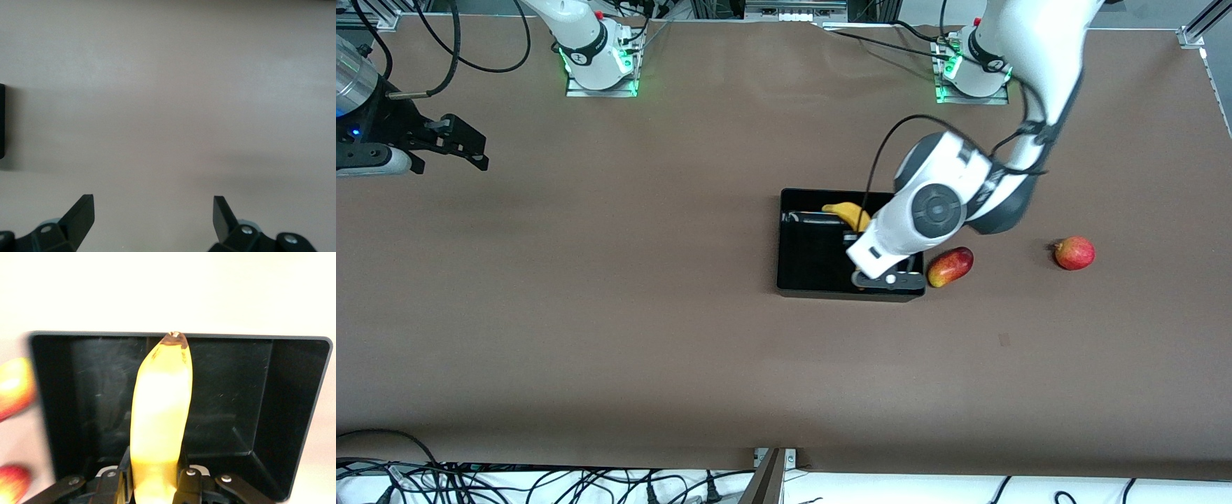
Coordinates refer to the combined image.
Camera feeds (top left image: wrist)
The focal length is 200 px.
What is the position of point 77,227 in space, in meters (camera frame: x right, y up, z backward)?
(-0.057, -0.062, -0.125)

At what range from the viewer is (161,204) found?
62.4 centimetres

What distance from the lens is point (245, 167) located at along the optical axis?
60.8 cm

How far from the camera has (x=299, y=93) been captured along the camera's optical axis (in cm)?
58.1

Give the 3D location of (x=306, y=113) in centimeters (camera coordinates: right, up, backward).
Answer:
(40.0, 4.0, -58.8)

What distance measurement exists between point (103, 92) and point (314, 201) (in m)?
0.720

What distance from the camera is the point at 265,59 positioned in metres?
0.569

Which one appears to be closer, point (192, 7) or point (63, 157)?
point (192, 7)

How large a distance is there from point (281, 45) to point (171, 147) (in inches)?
16.71

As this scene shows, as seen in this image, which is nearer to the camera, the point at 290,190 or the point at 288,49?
the point at 288,49

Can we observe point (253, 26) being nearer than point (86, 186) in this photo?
Yes

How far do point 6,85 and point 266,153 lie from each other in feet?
2.578

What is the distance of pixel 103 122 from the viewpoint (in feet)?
1.948

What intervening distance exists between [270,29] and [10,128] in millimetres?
801

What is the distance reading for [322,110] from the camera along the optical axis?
0.586 metres

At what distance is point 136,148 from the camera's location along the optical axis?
0.603 m

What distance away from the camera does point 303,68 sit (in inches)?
22.53
